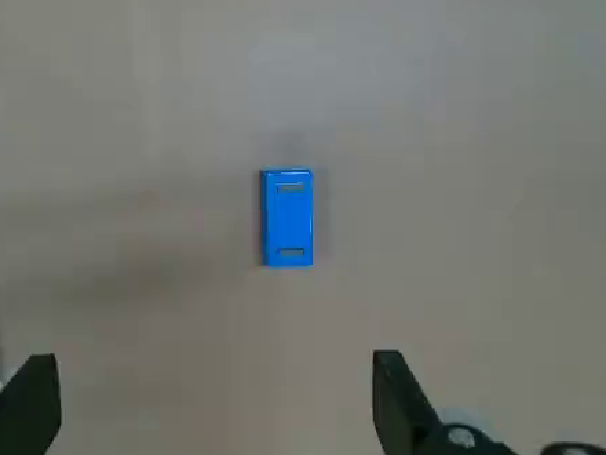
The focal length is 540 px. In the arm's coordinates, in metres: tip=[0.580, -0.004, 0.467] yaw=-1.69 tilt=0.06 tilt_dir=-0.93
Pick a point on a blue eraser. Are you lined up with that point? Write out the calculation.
Blue eraser: at (285, 186)
Where the gripper would land: (227, 185)
Gap right in the picture ≈ 0.064 m
Gap up in the picture ≈ 0.001 m
Picture right, in the arm's axes = (cos(yaw), sin(yaw)) = (cos(-1.69), sin(-1.69)) = (-0.119, -0.993)
Picture up, in the arm's axes = (-sin(yaw), cos(yaw)) = (0.993, -0.119)
Move = gap right × picture right + gap up × picture up = 0.064 × (-0.119, -0.993) + 0.001 × (0.993, -0.119) = (-0.007, -0.064) m
Goal = tip + move = (0.580, -0.004) + (-0.007, -0.064) = (0.573, -0.068) m
Length of the move = √((-0.007)² + (-0.064)²) = 0.064 m
Lined up (within 0.02 m)? 0.064 ≥ 0.02, so no
